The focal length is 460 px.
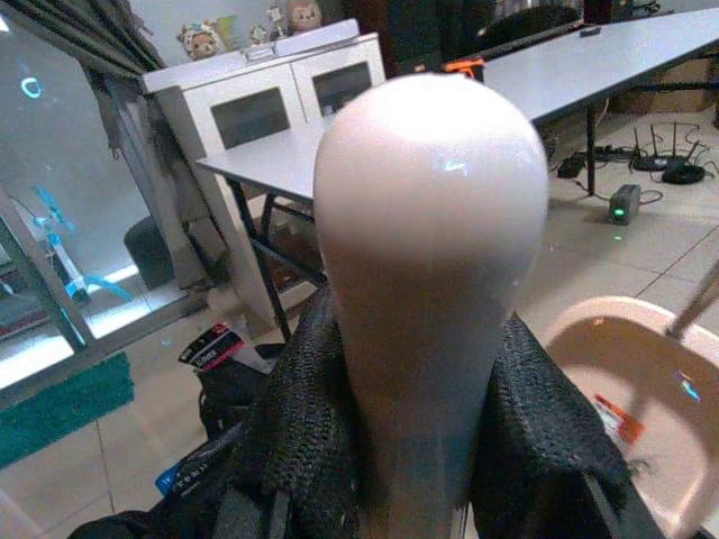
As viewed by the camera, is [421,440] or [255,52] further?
[255,52]

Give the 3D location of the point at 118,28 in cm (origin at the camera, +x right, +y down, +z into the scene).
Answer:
(-69.4, -68.6, 129.6)

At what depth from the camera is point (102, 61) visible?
1.30m

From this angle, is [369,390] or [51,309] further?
[51,309]

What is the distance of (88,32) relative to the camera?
49.83 inches

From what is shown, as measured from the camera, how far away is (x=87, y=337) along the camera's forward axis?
1.57 meters

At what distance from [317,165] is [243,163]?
909 millimetres

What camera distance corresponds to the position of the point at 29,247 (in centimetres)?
142.4

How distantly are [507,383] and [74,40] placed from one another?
1.58 m

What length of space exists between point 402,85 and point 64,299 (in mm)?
1752

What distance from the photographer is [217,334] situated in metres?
0.92

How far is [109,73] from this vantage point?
133.3 cm

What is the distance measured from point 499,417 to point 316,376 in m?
0.03

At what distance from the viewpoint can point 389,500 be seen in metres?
0.07

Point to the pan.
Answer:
(629, 416)

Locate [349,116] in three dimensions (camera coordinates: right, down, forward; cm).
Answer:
(-0.2, -2.3, 6.8)

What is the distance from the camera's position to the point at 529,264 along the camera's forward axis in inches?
2.43

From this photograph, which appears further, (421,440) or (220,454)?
(220,454)
